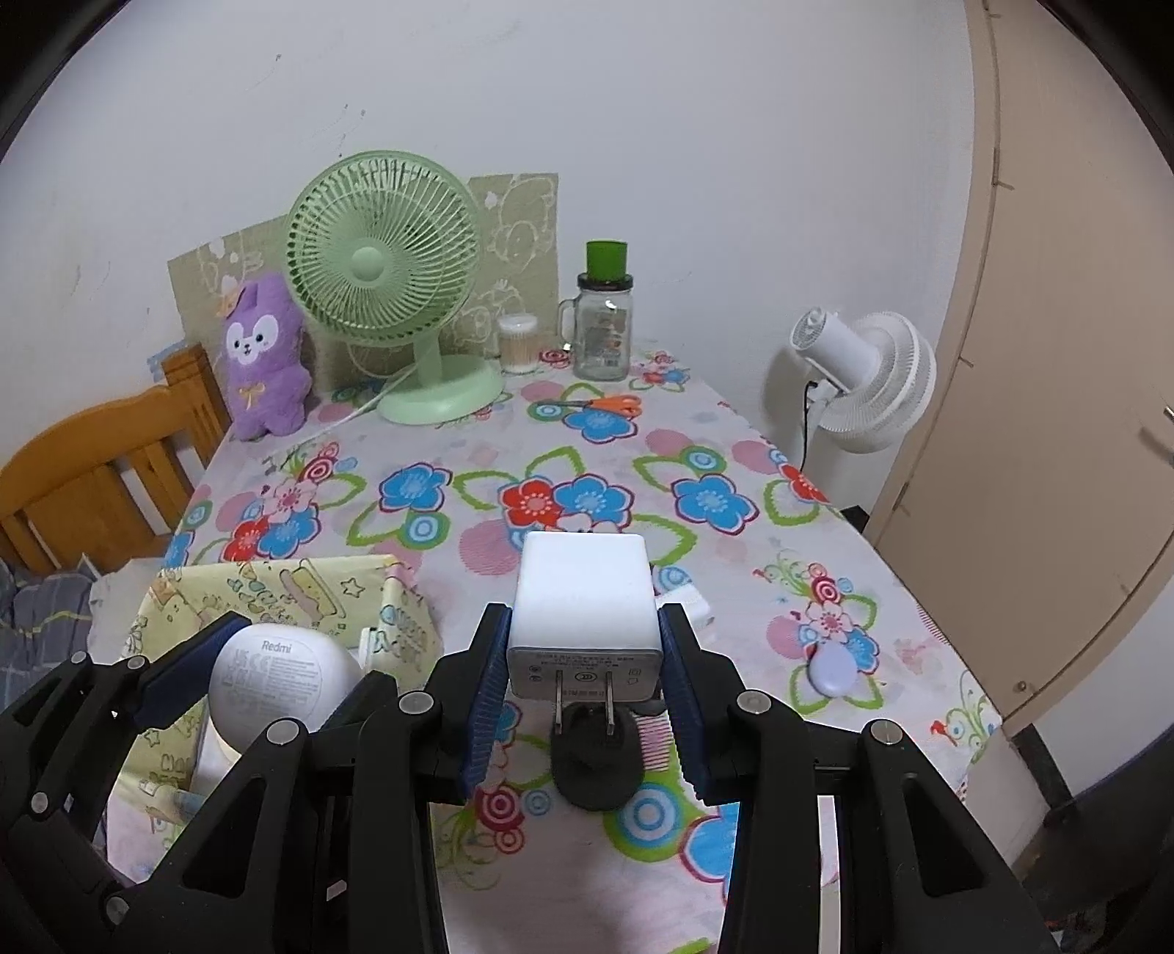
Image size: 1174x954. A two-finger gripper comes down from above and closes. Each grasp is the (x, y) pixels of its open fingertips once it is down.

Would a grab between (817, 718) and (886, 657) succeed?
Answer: No

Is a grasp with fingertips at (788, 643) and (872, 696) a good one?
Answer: Yes

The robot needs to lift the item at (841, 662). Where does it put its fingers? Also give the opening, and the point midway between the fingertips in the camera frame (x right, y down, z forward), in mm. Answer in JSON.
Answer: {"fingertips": [[811, 696], [848, 644]], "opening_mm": 60, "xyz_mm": [176, 118, 271]}

